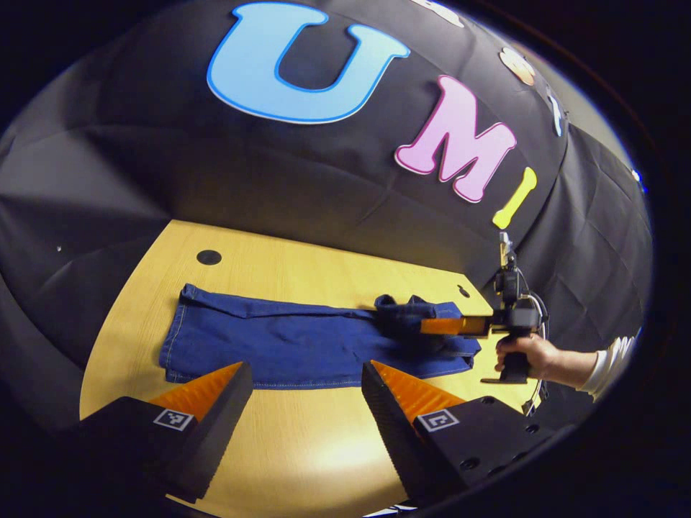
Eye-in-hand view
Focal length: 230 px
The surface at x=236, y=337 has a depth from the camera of 296 millimeters.
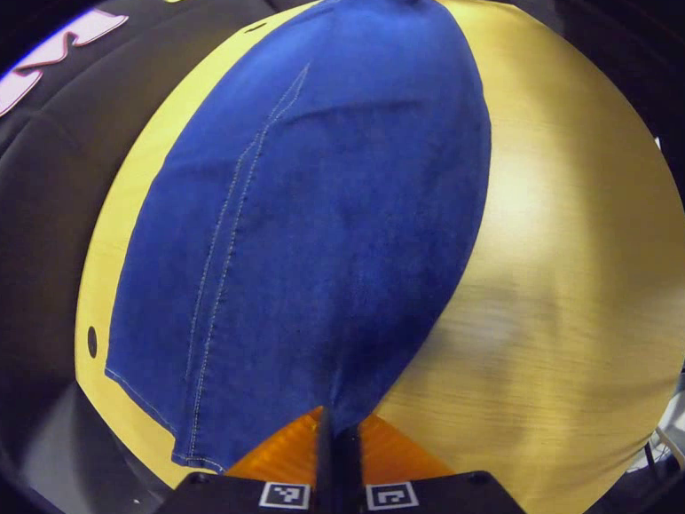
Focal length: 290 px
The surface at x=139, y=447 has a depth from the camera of 186 millimeters.
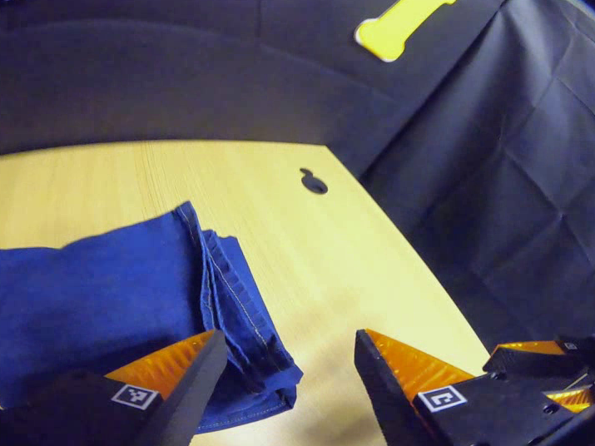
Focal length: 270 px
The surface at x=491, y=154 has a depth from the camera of 628 millimeters.
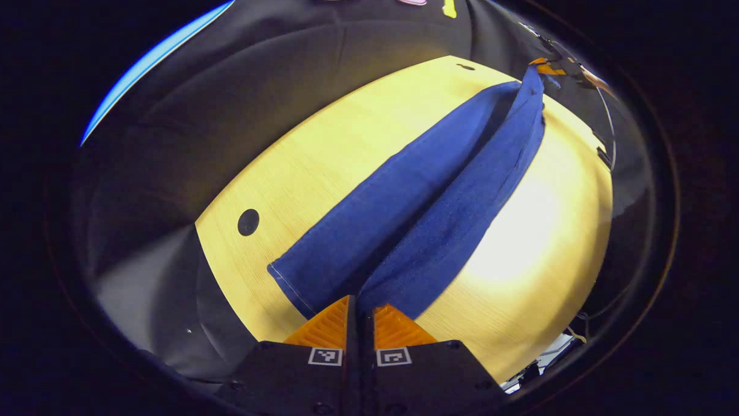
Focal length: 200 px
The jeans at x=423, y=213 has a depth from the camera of 252 millimeters.
